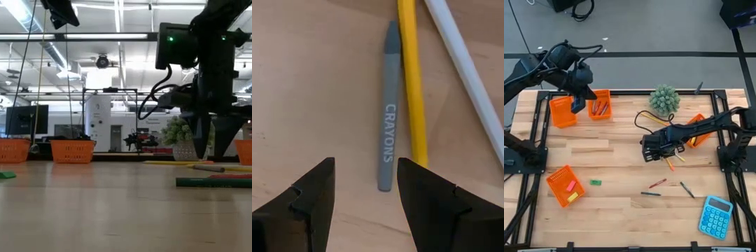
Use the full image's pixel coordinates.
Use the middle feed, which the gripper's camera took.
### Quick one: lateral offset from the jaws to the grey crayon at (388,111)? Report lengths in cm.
right 1.1 cm

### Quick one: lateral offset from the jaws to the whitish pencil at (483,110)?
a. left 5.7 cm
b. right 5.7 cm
b.

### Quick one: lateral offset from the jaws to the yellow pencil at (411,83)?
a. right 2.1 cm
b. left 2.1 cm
a.

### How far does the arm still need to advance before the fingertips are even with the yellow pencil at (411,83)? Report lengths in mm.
18 mm

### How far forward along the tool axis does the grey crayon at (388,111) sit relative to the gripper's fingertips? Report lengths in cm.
1.9 cm

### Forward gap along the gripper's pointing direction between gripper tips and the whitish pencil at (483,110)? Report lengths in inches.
0.5 in

